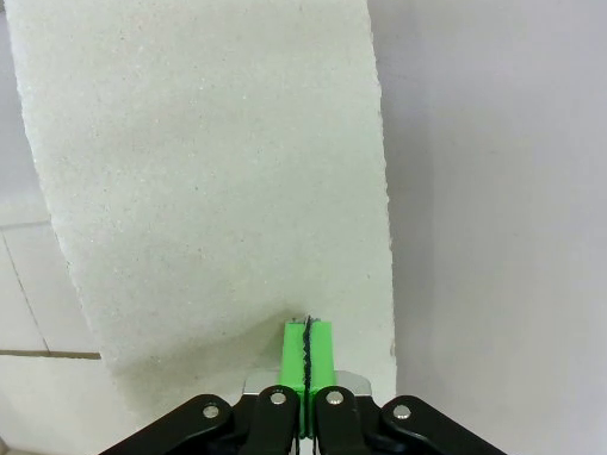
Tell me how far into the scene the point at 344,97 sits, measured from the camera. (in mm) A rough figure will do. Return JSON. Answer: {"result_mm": 121}
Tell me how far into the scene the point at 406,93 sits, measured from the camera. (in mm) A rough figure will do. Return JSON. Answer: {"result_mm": 191}
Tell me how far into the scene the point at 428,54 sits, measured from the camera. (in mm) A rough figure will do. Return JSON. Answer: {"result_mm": 184}
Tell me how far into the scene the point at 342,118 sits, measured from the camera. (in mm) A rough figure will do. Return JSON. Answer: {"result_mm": 123}
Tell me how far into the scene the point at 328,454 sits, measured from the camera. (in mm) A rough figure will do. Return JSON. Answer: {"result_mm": 80}
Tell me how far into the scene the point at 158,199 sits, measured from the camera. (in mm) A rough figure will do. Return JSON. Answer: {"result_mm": 118}
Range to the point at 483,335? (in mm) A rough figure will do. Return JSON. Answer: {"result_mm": 236}
